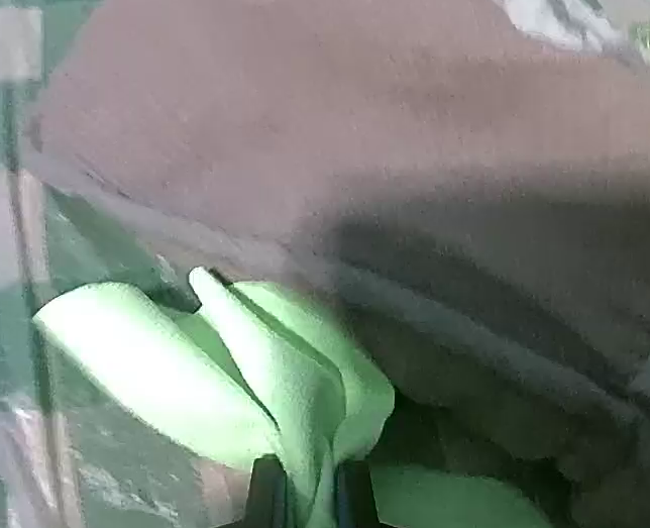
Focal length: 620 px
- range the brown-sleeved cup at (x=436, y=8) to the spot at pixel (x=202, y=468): Not in view
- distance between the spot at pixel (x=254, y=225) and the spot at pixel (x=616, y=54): 4.3 in
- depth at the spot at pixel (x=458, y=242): 4.6 in
